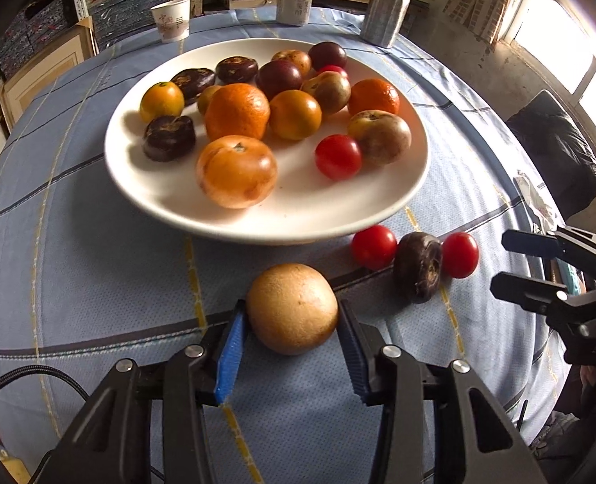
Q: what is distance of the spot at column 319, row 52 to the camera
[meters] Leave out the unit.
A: 0.184
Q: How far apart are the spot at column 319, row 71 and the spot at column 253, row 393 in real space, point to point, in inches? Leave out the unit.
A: 10.3
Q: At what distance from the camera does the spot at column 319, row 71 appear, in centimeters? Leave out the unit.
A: 18.8
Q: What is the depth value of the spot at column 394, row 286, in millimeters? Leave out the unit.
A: 143
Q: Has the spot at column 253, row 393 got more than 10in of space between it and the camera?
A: No.
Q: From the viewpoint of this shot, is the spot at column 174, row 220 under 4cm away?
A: No.
